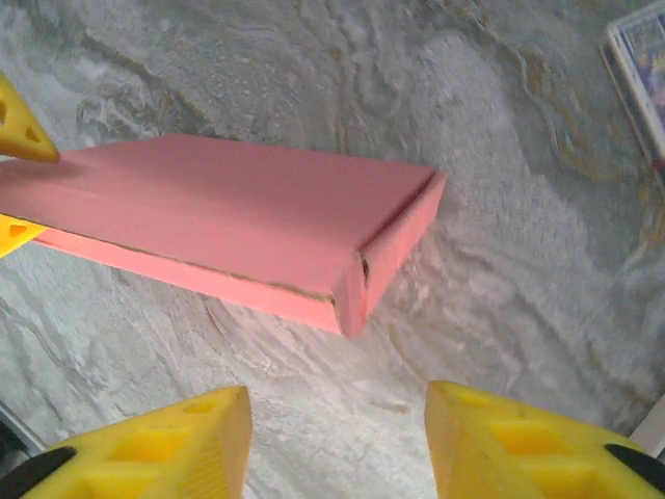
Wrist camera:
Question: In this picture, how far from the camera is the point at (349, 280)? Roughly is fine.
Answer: 5in

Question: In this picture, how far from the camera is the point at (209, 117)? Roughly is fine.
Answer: 12in

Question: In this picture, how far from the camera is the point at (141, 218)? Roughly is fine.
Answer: 6in

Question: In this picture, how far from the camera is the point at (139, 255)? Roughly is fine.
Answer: 5in

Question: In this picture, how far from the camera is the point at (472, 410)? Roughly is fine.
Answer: 3in

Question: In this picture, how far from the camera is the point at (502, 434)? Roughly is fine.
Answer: 3in

